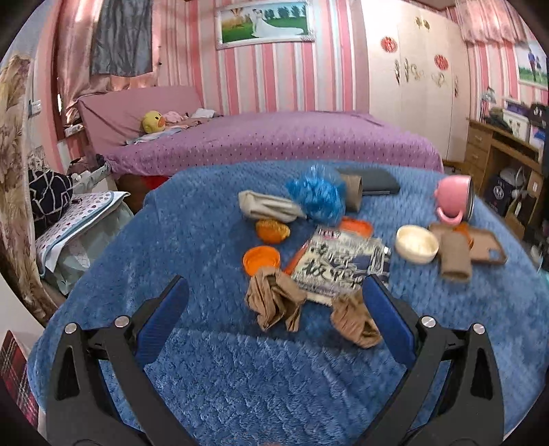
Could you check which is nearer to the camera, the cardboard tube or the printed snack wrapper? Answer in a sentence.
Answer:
That would be the printed snack wrapper.
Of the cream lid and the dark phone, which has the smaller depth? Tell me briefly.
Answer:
The cream lid, I think.
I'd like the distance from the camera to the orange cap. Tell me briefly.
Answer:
About 0.227 m.
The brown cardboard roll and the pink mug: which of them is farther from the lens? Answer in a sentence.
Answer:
It would be the pink mug.
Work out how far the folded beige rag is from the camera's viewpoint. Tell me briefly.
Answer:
0.264 m, roughly.
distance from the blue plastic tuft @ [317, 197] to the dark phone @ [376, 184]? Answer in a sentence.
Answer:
They're about 0.171 m apart.
